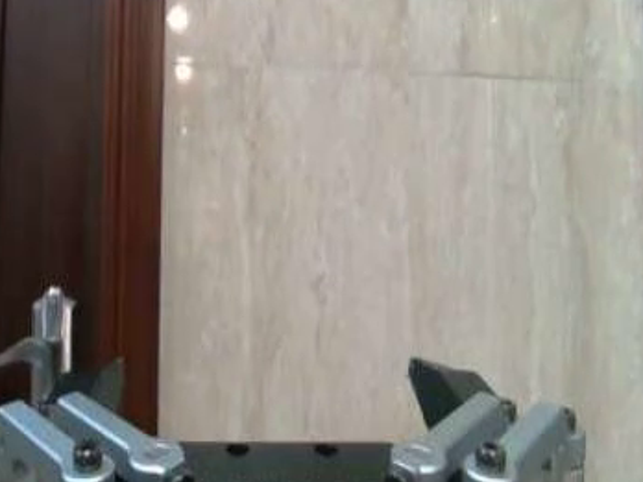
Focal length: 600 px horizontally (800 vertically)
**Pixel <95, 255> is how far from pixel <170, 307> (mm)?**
82 mm

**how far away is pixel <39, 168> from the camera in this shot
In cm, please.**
63.2 cm

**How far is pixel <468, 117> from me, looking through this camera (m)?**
0.638 m

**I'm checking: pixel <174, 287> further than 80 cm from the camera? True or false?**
false

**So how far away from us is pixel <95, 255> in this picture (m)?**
0.556 m

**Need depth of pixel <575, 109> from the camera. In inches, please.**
26.2 in

